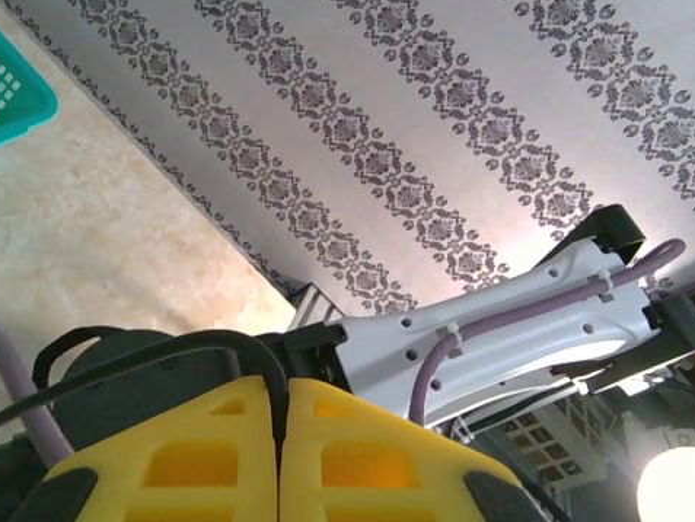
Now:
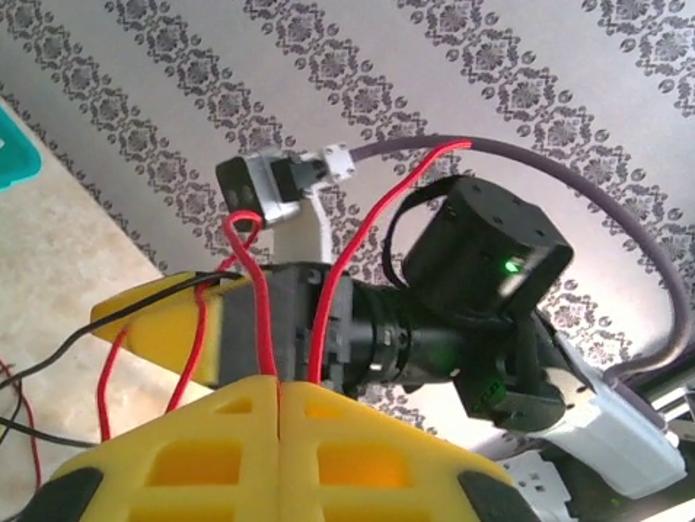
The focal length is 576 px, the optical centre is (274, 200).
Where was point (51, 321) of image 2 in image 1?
[81, 253]
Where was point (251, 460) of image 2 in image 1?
on the gripper
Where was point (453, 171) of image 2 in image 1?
[481, 93]
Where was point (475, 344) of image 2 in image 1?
moved
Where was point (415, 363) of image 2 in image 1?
moved
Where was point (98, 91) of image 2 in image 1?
[115, 13]
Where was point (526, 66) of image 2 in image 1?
out of view
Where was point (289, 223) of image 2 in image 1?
moved
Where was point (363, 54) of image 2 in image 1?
out of view
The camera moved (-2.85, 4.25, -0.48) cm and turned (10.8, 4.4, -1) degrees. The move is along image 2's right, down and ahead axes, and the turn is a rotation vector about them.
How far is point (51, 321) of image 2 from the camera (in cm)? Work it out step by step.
Same point in image 1: (81, 253)
Lens distortion: small
With the camera's turn undone = (81, 253) rotated by (-10.8, -4.4, 1) degrees = (20, 365)
Parallax in y = 365 − 321 = 44 px
Pixels from centre = 365 − 200 = 165 px
Depth = (focal length × move down − pixels from centre × move ahead) ÷ parallax = (576 × 4.25 − 165 × (-0.48)) ÷ 44 = (2448 − (-79.2)) ÷ 44 = 2527.2 ÷ 44 = 57.4 cm
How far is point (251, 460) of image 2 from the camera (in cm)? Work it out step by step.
Same point in image 1: it moves with the camera, so can't triangulate
Depth by eye ≈ 6.8 cm
